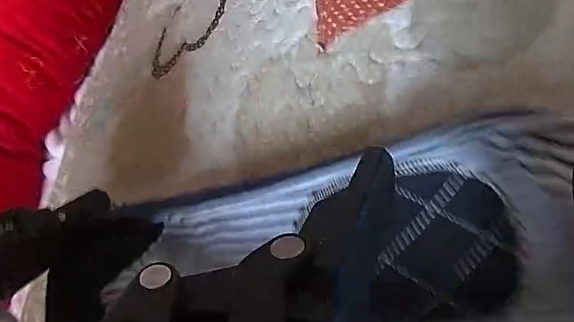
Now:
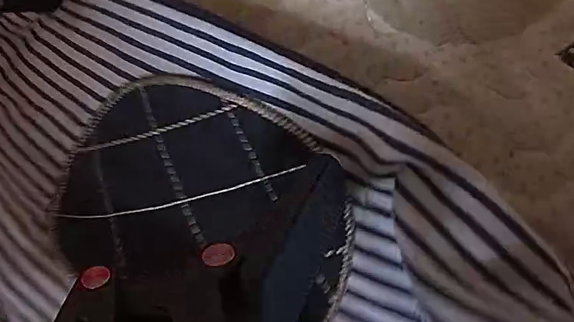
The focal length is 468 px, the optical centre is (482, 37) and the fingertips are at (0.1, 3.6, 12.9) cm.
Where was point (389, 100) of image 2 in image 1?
[491, 114]
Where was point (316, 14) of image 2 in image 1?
[414, 94]
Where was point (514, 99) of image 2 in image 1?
[571, 66]
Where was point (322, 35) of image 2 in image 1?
[425, 105]
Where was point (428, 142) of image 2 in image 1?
[532, 120]
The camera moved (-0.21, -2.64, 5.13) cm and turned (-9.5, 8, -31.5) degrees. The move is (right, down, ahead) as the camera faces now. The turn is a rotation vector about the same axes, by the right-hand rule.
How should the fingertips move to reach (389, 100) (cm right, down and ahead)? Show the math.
Match in image 1: (491, 114)
Lens distortion: small
With the camera's turn undone = (491, 114) rotated by (9.5, -8, 31.5) degrees = (408, 16)
Disparity in y = 16 - 100 = -84 px
Pixels from centre = 16 - 37 = -21 px
Depth = (focal length · move down - pixels from centre · move ahead) / disparity = (468 · (-2.64) - (-21) · 5.13) / (-84) = (-1235.52 - (-107.73)) / (-84) = -1127.79 / (-84) = 13.4 cm
Right of the camera = (x - centre x) · depth / focal length = (389 - 482) · 13.4 / 468 = -2.7 cm
Down from the camera = (y - centre y) · depth / focal length = (100 - 37) · 13.4 / 468 = 1.8 cm
From the fingertips = (right, down, depth) - fingertips = (-2.7, 1.8, 13.4) - (0.1, 3.6, 12.9) = (-2.8, -1.8, 0.5) cm
Is that point where the fingertips would close? maybe
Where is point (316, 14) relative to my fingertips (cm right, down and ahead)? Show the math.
Match in image 1: (414, 94)
Lens distortion: small
With the camera's turn undone = (414, 94) rotated by (9.5, -8, 31.5) degrees = (349, -43)
Disparity in y = -43 - 14 = -57 px
Pixels from centre = -43 - 37 = -80 px
Depth = (focal length · move down - pixels from centre · move ahead) / disparity = (468 · (-2.64) - (-80) · 5.13) / (-57) = (-1235.52 - (-410.4)) / (-57) = -825.12 / (-57) = 14.5 cm
Right of the camera ≈ -5.4 cm
Down from the camera ≈ -0.7 cm
From the fingertips = (right, down, depth) - fingertips = (-5.4, -0.7, 14.5) - (0.1, 3.6, 12.9) = (-5.5, -4.3, 1.6) cm
Is that point where the fingertips would close? no
